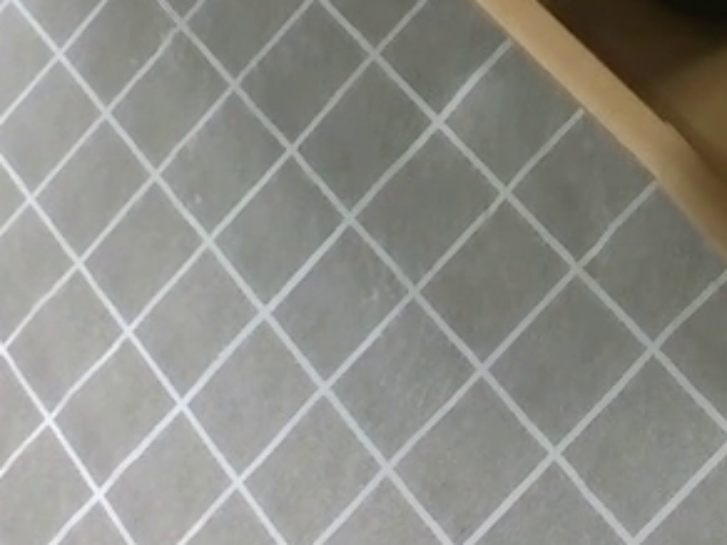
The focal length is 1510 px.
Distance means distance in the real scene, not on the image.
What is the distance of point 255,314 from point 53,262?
0.103m

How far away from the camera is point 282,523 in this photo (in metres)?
0.553

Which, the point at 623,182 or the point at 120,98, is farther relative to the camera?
the point at 120,98

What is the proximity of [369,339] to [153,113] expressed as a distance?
5.59 inches

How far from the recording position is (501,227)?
1.731ft

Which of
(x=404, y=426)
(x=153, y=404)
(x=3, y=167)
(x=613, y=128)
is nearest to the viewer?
(x=613, y=128)

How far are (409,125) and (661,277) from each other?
0.115 m

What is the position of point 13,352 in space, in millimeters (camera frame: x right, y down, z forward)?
(-142, 32, 629)

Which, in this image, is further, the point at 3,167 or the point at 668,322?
the point at 3,167

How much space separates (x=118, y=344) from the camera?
0.603 metres

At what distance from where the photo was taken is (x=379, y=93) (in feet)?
1.845

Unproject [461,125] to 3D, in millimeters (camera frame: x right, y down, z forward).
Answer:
(35, -53, 542)

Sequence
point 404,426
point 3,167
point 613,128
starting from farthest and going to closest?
1. point 3,167
2. point 404,426
3. point 613,128

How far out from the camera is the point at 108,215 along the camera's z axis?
24.28 inches

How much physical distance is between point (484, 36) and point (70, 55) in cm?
19.3

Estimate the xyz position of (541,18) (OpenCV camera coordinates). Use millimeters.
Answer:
(48, -68, 399)

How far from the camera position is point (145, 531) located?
58.2cm

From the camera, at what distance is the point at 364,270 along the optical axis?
1.814 ft

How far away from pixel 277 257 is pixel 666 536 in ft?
0.595

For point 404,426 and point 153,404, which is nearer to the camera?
point 404,426

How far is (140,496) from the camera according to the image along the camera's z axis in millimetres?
586

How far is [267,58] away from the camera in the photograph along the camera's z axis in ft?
1.938

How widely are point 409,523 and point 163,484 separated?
0.350 feet
